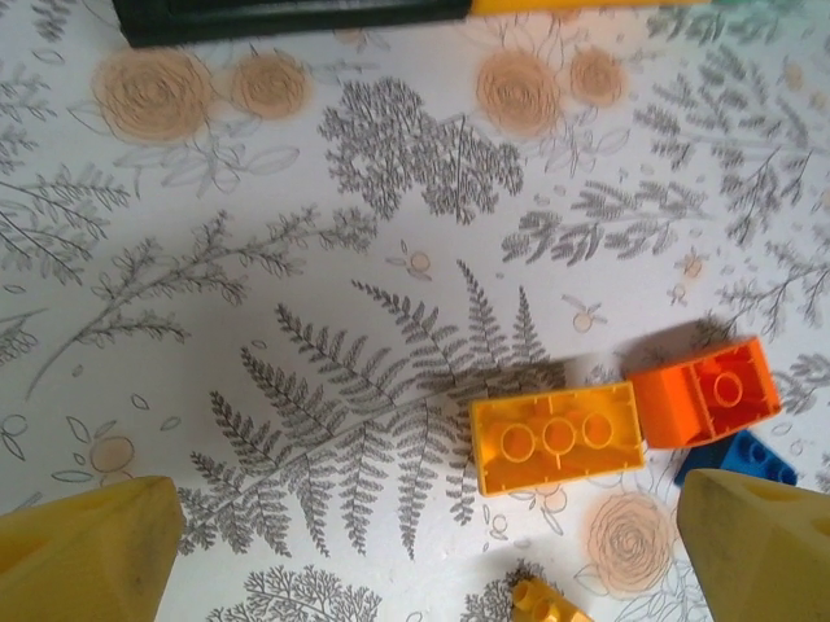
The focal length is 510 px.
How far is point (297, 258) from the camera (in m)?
0.188
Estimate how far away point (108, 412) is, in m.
0.166
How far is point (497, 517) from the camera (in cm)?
19.1
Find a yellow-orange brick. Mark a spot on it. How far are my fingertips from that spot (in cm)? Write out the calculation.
Where the fingertips would meet: at (429, 496), depth ≈ 9.4 cm
Yellow-orange brick: at (558, 445), depth ≈ 18.2 cm
Forward = object depth − fingertip depth = 18.2 − 9.4 = 8.8 cm
Right of the fingertips ≈ 4.8 cm
Down from the fingertips ≈ 1.4 cm
Distance = √(forward² + right² + down²) = √(8.8² + 4.8² + 1.4²) = 10.1 cm
